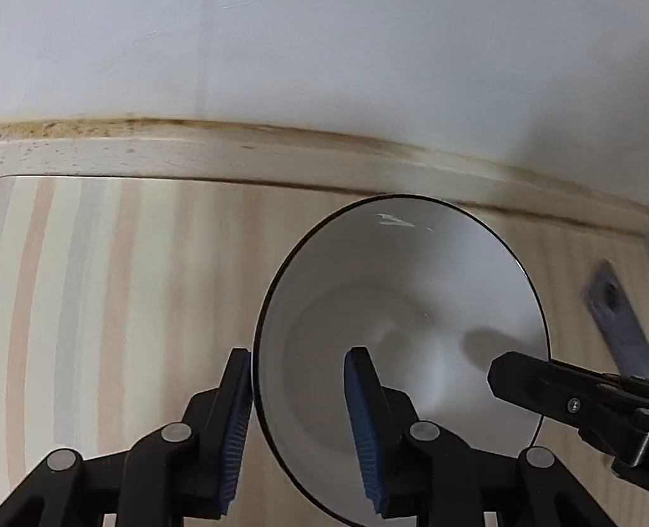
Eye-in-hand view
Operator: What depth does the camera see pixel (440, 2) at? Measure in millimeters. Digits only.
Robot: 159
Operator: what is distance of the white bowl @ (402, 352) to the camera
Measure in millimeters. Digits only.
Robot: 170
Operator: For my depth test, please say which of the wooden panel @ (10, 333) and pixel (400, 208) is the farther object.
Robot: wooden panel @ (10, 333)
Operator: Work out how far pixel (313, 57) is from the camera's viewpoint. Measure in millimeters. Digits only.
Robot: 197
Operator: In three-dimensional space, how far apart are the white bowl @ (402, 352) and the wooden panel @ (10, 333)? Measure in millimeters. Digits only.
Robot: 241
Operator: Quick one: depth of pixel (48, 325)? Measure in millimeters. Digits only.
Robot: 201
